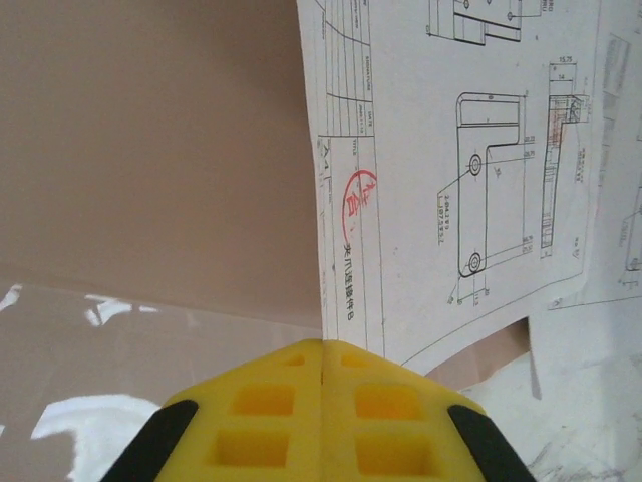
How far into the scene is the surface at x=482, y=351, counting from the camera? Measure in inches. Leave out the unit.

8.2

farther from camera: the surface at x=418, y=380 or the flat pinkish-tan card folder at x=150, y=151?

flat pinkish-tan card folder at x=150, y=151

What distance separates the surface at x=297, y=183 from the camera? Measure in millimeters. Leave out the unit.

144

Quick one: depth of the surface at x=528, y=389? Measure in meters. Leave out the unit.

0.236

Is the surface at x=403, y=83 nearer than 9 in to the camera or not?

yes

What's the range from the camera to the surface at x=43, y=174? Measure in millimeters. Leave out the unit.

109

